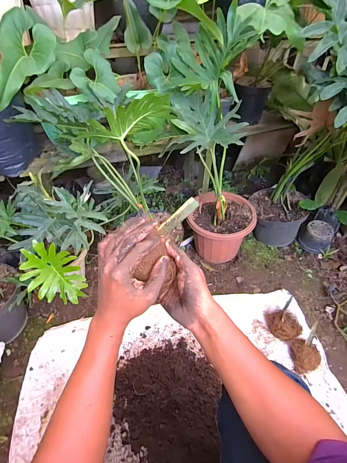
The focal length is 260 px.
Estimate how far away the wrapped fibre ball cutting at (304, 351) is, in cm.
83.4
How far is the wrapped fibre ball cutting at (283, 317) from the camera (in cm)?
89.9
